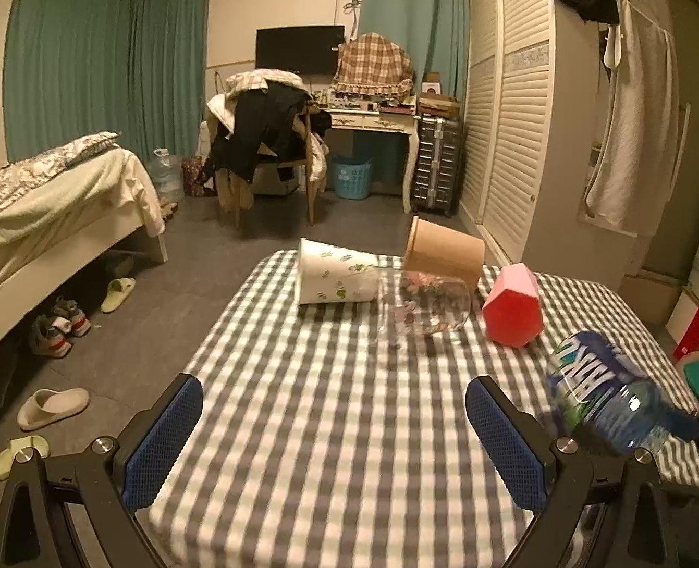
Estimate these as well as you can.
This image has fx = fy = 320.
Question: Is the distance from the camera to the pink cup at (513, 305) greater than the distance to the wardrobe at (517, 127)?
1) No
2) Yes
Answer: 1)

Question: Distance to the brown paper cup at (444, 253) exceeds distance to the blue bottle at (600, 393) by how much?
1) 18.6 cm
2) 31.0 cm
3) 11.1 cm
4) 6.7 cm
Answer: 1)

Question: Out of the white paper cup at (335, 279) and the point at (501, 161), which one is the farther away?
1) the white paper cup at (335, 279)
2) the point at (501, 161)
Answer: 2)

